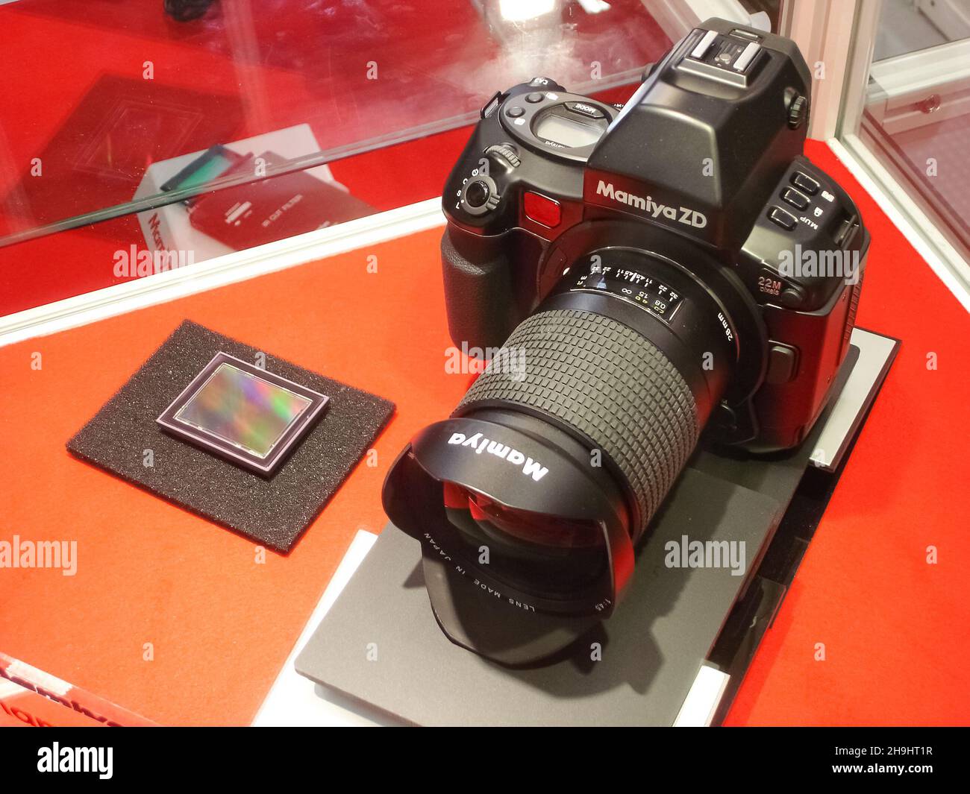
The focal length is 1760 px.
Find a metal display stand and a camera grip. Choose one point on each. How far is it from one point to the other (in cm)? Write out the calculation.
Metal display stand: pixel (650, 615), depth ≈ 63.1 cm
Camera grip: pixel (477, 289), depth ≈ 69.1 cm
Offset in the image plane ≈ 13.6 cm
Depth offset = 69.1 - 63.1 = 6.0 cm
Straight-line distance = sqrt(offset in the image plane^2 + depth offset^2) = sqrt(13.6^2 + 6.0^2) = 14.9 cm
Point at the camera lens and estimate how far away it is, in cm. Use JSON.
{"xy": [571, 435], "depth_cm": 58.1}
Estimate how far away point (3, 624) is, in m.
0.702
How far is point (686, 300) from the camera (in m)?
0.617
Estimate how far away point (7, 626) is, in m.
0.701
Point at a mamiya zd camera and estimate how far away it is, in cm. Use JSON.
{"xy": [621, 325], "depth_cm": 60.8}
